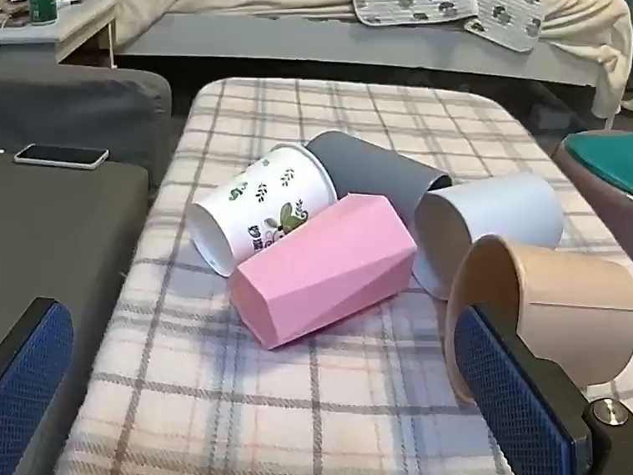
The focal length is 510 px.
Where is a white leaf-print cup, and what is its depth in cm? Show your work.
Location: (261, 203)
Endpoints: (195, 246), (318, 160)
Size in the image = √((318 − 195)² + (246 − 160)²) = 150 px
Physical size ≈ 9.9 cm
Distance from the camera = focal length × physical size ÷ size in the image = 510 × 9.9 ÷ 150 = 33.7 cm
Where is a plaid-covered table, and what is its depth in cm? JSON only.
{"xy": [282, 428], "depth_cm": 23.1}
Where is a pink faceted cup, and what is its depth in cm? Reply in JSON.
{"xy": [324, 270], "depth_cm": 26.8}
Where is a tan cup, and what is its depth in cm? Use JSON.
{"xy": [565, 311], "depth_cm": 20.3}
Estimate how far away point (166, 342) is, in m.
0.278
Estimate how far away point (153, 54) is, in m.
1.582
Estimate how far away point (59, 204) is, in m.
0.745
